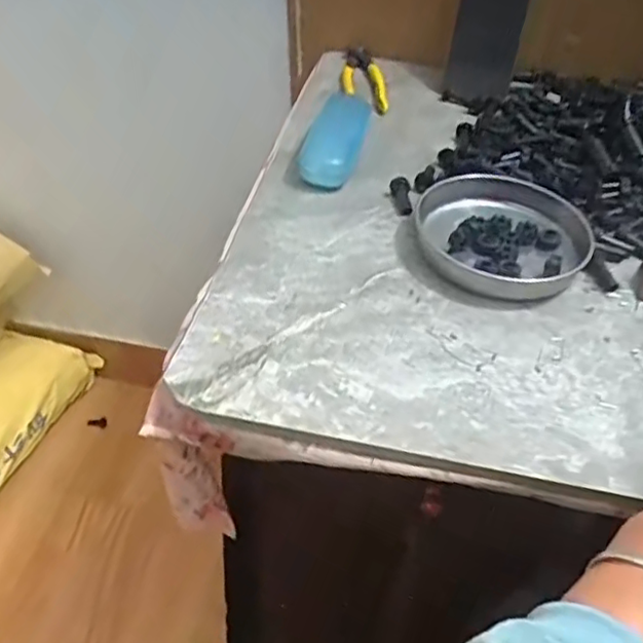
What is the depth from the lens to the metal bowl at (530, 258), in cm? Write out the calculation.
Edge pixels: (413, 211), (590, 260)
Actual size across the view: about 15.0 cm
Size in pixels = sqrt((590 - 413)^2 + (260 - 211)^2) = 184 px
Focal length: about 660 px
Distance from the camera = focal length * actual size / size in pixels = 660 * 15.0 / 184 = 53.8 cm
